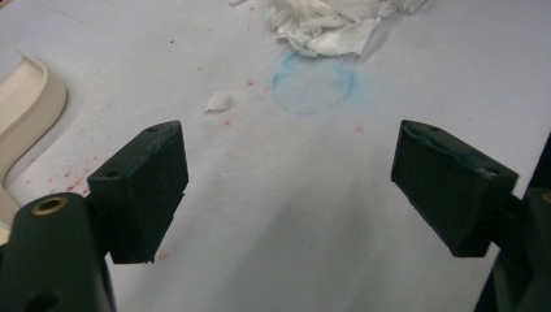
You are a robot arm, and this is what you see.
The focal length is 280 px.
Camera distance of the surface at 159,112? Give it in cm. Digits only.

17.6

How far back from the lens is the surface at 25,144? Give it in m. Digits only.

0.183

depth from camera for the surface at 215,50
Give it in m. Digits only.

0.191

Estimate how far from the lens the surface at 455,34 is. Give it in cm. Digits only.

14.9

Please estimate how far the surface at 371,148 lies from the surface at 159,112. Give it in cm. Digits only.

12.8

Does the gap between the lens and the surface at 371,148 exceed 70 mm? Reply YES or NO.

YES

